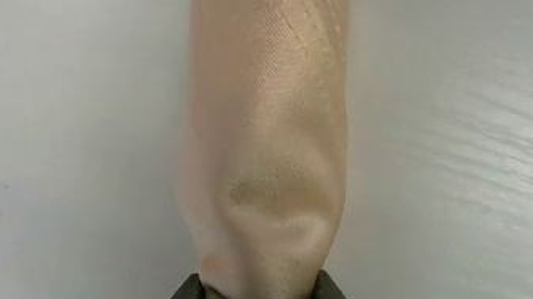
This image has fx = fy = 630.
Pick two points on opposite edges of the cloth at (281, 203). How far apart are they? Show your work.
Actual size ≈ 3.5 cm
Edges: (181, 199), (343, 206)
Size in the image = sqrt((343 - 181)^2 + (206 - 199)^2) = 162 px
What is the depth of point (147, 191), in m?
0.161
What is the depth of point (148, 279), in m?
0.160
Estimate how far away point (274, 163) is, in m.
0.121
